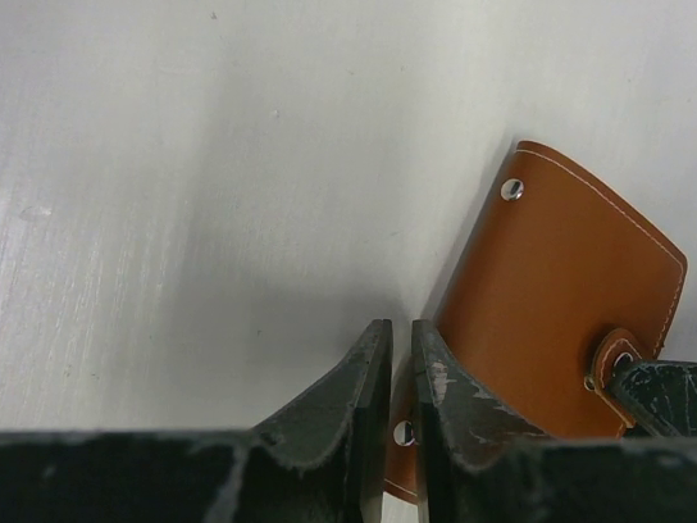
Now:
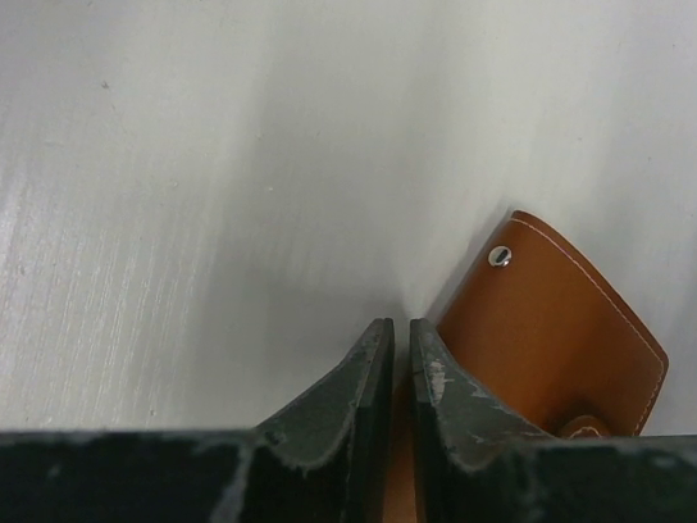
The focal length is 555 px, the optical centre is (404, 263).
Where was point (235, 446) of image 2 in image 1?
on the gripper
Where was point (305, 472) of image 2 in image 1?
on the gripper
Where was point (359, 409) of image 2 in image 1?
on the gripper
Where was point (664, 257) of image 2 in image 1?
out of view
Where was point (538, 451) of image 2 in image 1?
on the gripper
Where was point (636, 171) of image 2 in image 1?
[677, 111]
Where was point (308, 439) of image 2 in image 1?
on the gripper
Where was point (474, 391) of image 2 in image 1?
on the gripper
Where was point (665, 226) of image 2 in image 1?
out of view
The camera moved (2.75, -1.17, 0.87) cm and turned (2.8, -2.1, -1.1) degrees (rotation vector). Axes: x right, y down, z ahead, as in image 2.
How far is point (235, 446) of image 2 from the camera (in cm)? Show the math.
In image 1: it moves with the camera, so can't triangulate
Depth by eye ≈ 3.4 cm
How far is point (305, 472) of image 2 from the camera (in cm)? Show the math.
In image 1: it moves with the camera, so can't triangulate
Depth by eye ≈ 4.1 cm
